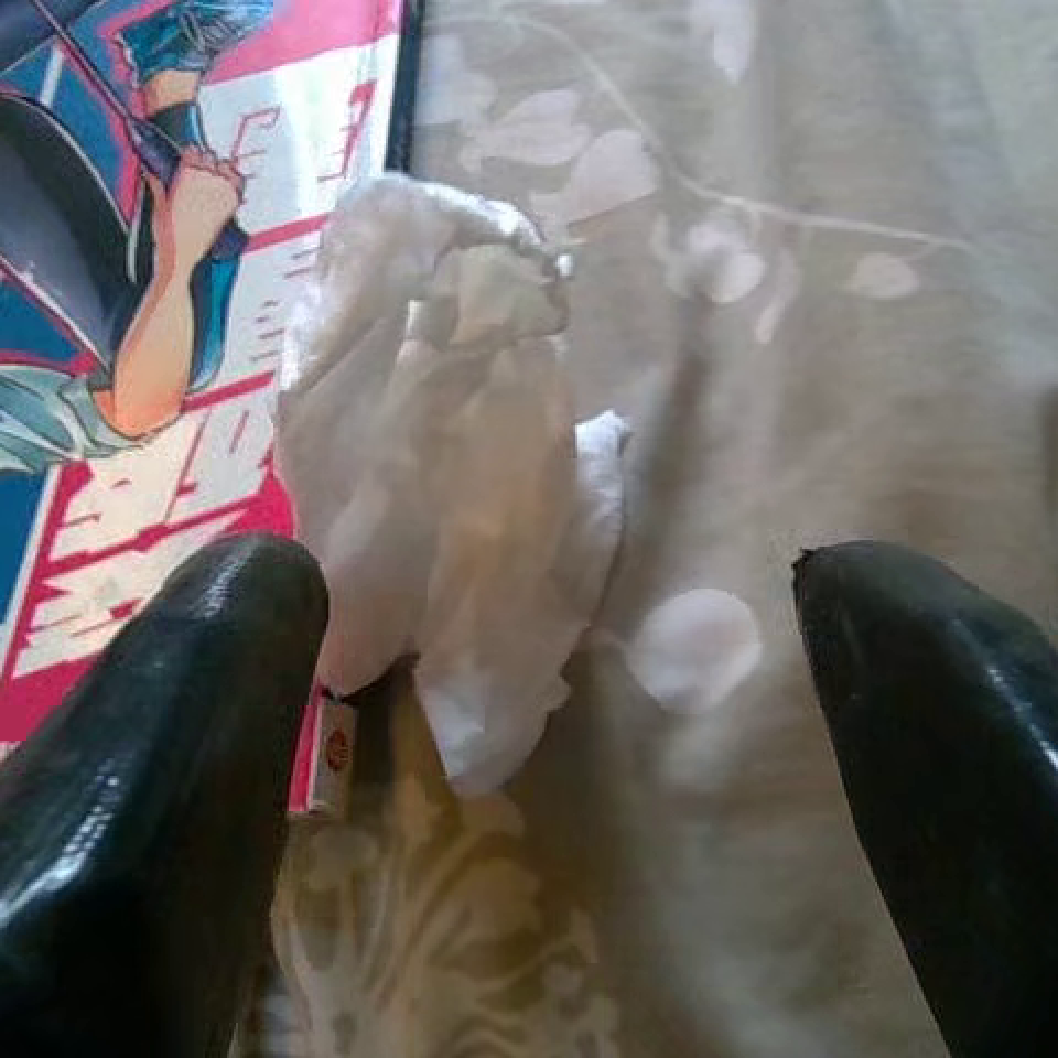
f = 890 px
The physical width of the white tissue comes out to 2.0 in.
The true length of the white tissue, not its pixel size, is 2.9 in.
The z-distance from the camera to the white tissue is 4.7 in.
